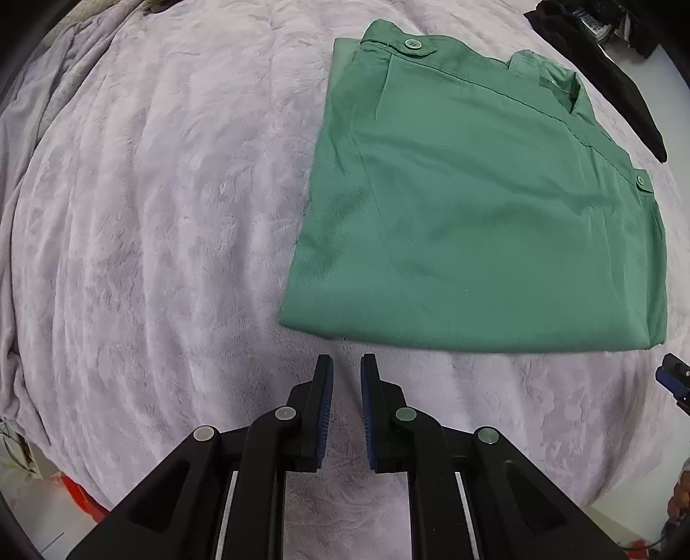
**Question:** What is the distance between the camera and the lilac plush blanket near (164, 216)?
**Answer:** 16.8 centimetres

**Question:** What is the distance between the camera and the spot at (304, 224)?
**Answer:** 16.6 centimetres

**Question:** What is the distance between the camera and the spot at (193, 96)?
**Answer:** 17.5 centimetres

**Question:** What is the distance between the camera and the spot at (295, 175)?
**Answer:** 17.1 centimetres

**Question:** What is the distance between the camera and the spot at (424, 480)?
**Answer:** 5.0 centimetres

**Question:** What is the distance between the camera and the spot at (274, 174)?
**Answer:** 17.0 centimetres

